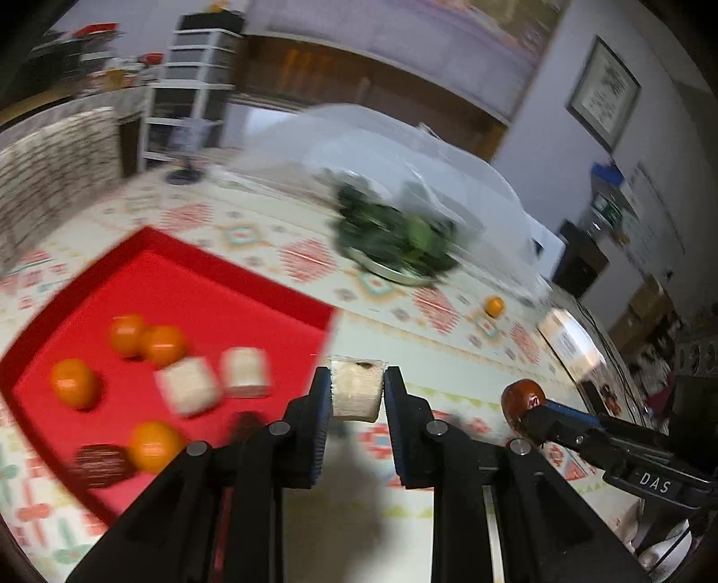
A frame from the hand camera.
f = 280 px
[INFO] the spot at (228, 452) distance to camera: 7.3 centimeters
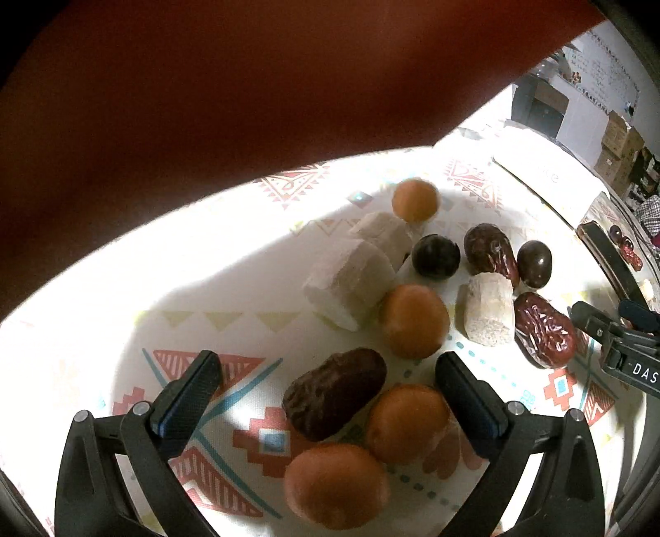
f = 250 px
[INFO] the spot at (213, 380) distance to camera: 10.0 centimeters
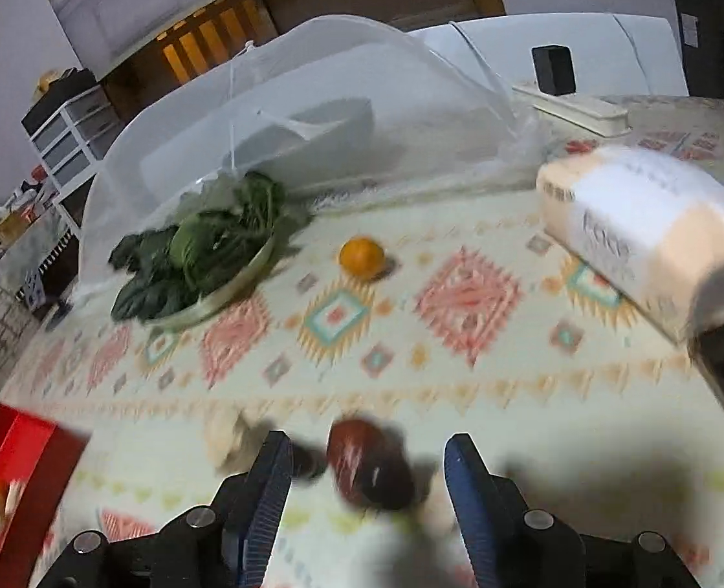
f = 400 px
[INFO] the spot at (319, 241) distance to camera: 37.4 centimeters
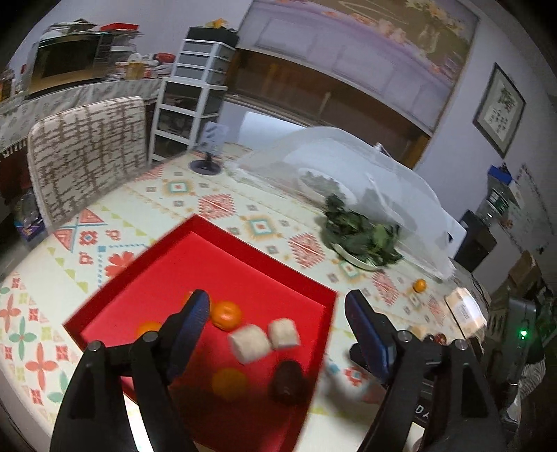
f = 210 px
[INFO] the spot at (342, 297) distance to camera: 32.5 centimeters
